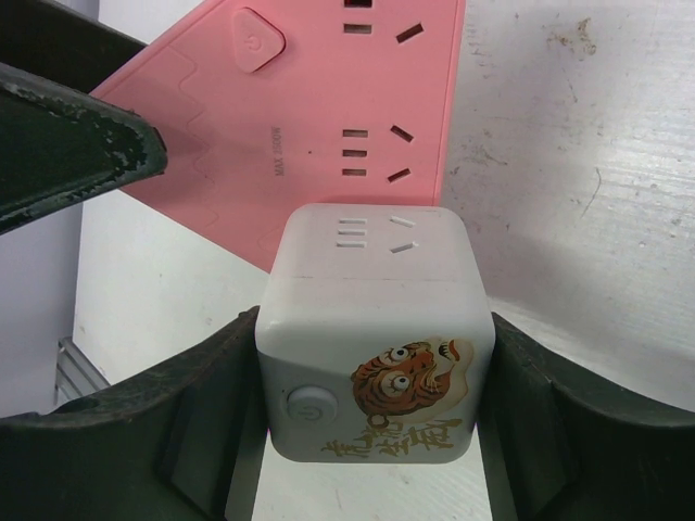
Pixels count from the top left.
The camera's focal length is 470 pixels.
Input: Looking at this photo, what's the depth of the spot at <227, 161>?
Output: 14.5cm
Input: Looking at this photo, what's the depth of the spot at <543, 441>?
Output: 7.9cm
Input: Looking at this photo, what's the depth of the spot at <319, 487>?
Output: 29.5cm
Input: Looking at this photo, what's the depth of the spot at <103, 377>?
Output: 54.2cm
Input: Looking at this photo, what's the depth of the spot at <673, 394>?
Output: 16.1cm
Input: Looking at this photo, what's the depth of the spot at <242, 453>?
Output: 11.1cm
